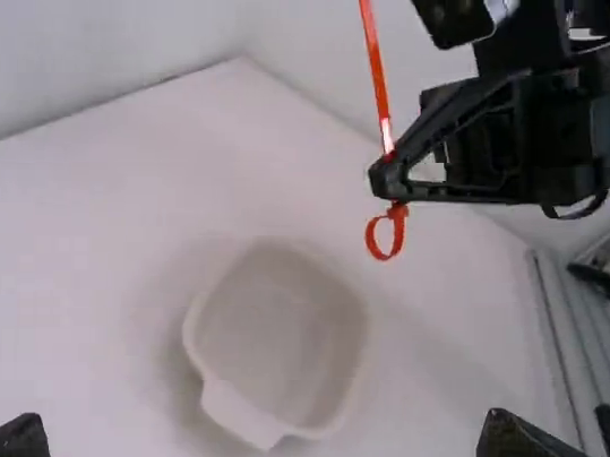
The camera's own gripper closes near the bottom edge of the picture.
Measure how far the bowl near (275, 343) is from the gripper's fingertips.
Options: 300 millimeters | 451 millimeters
300 millimeters
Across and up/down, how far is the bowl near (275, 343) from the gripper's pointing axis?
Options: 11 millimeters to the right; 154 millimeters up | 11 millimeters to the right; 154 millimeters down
11 millimeters to the right; 154 millimeters down
